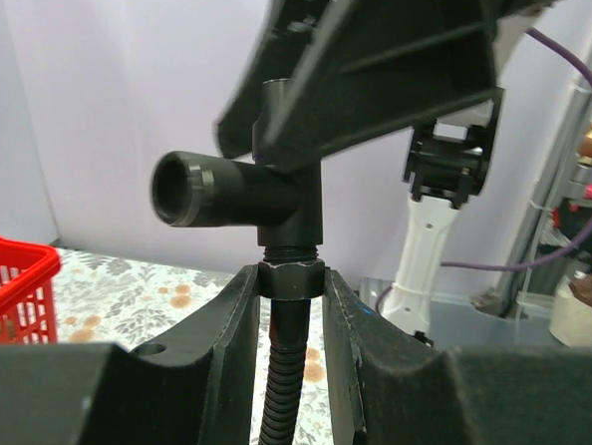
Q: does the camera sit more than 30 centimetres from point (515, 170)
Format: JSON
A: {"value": true}
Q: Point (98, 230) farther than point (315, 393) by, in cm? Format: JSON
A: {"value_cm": 32.3}
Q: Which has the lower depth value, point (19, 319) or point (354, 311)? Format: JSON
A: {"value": "point (354, 311)"}
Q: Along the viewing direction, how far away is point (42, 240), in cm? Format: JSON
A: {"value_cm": 91.2}
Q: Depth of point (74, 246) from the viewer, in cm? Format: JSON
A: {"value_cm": 96.2}
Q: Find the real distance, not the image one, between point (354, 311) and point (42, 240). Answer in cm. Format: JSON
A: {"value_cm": 102.0}
